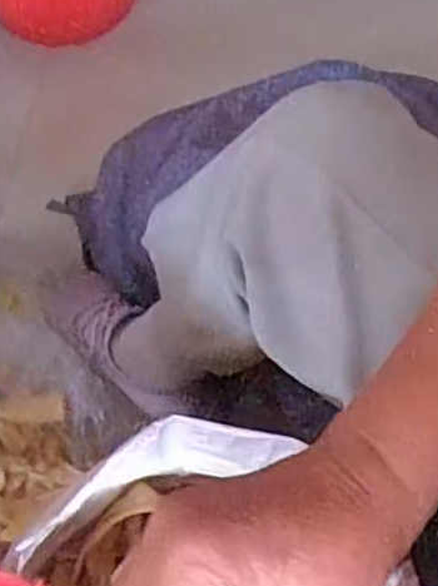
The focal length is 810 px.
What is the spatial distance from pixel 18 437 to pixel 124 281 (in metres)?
0.176

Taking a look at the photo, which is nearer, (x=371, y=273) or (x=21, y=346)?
(x=371, y=273)

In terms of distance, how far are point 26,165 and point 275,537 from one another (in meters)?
0.926

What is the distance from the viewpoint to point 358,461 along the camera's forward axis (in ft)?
0.933

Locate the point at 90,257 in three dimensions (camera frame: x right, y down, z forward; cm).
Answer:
(-13.2, -3.7, 86.1)

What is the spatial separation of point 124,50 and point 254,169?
69.9 centimetres

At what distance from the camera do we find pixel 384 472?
0.279 meters

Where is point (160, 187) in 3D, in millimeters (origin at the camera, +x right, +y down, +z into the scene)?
(-52, -95, 744)

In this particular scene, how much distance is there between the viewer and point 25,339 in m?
0.795

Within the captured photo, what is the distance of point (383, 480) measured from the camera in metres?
0.277

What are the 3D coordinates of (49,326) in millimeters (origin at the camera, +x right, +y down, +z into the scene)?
(-166, 33, 816)

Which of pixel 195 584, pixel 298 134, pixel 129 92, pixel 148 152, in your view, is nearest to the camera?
pixel 195 584

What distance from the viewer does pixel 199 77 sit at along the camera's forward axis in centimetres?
116.5

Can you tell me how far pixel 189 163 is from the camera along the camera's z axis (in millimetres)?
714

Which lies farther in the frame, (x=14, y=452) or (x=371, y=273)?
(x=14, y=452)

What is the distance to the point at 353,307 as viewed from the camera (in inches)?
18.13

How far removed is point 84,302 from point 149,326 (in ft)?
0.430

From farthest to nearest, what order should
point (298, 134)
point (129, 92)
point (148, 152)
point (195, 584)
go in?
point (129, 92) → point (148, 152) → point (298, 134) → point (195, 584)

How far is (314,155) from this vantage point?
44.4cm

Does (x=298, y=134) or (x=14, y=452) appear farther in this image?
(x=14, y=452)

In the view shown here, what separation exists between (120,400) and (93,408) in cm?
2.7

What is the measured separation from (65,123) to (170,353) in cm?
53.0

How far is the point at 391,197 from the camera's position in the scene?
0.443 m
